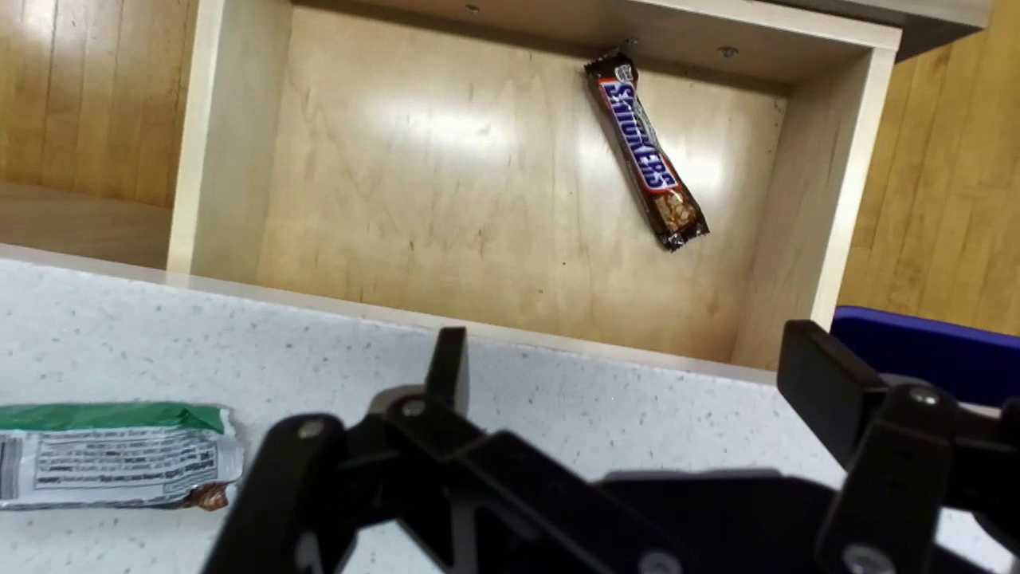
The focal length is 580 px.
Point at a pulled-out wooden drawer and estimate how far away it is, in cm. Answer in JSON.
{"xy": [446, 215], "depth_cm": 40.8}
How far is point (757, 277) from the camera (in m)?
0.403
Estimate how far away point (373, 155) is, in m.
0.403
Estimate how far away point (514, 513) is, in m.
0.083
